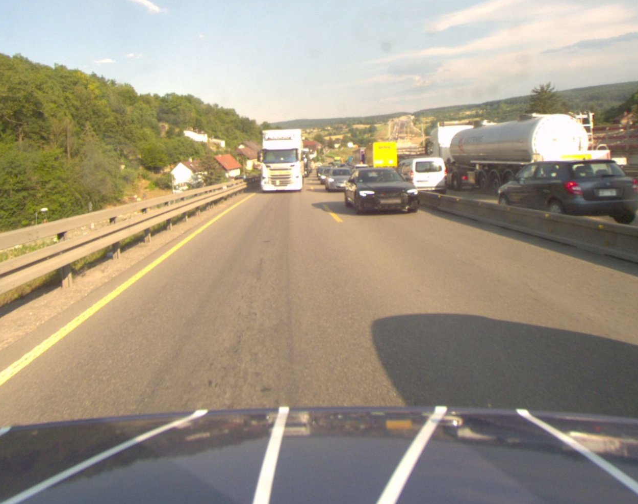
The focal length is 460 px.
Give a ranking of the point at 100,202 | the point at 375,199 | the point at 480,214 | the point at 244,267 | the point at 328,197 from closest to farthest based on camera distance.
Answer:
the point at 244,267 → the point at 480,214 → the point at 375,199 → the point at 328,197 → the point at 100,202

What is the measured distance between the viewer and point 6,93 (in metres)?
71.3

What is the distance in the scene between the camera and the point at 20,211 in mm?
59637

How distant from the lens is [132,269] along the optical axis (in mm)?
8060

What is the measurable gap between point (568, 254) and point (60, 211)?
72709mm

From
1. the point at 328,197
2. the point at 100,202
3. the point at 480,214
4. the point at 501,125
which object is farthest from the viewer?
the point at 100,202

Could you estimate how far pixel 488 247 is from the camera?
9239mm

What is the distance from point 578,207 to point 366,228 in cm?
471

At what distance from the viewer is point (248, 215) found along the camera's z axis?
52.8 ft

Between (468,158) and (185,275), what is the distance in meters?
19.4

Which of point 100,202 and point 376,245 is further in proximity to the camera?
point 100,202

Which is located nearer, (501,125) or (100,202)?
(501,125)

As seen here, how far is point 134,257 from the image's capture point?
939 centimetres

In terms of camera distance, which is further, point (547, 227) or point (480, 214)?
point (480, 214)

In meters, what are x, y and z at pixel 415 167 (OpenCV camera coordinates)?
(4.27, -3.86, 20.81)

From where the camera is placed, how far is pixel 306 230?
40.0 ft

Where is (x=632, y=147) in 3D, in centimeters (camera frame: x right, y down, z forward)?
(1711, -590, 2627)

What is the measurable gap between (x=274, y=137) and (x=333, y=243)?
1904 centimetres

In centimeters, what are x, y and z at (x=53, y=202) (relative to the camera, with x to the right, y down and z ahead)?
(-3964, -731, 6592)

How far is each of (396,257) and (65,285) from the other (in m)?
5.32

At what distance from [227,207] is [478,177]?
38.0 feet

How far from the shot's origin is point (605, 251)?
7.62 m

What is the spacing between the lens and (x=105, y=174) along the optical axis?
71773mm
